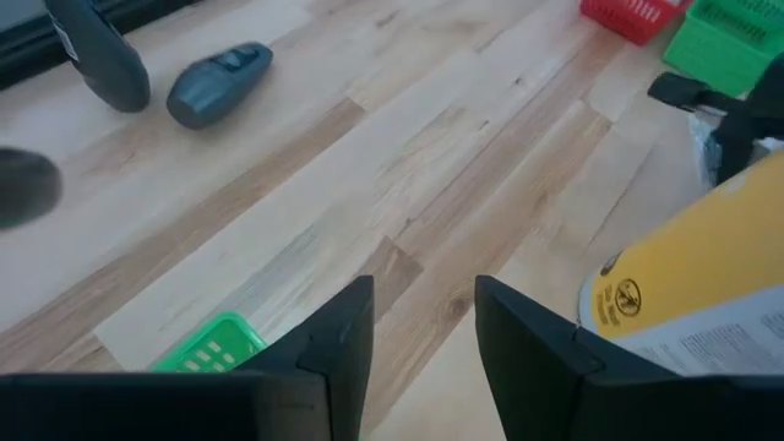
planar TCP move to the green tray @ <227, 342>: left 10.3 cm; down 8.0 cm
gripper advance to level with the green tray @ <227, 342>: 8.6 cm
